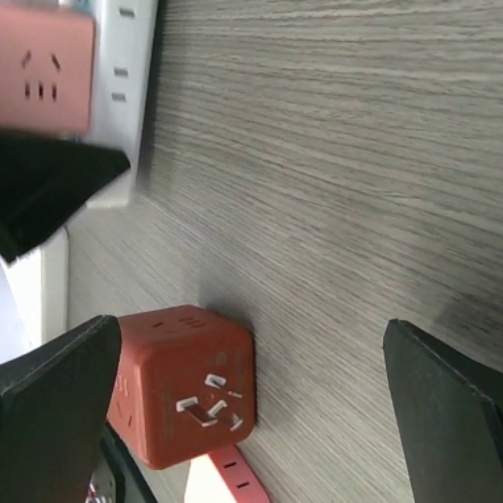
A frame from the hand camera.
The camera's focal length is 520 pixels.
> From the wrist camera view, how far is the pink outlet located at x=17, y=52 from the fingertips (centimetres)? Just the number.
19.2
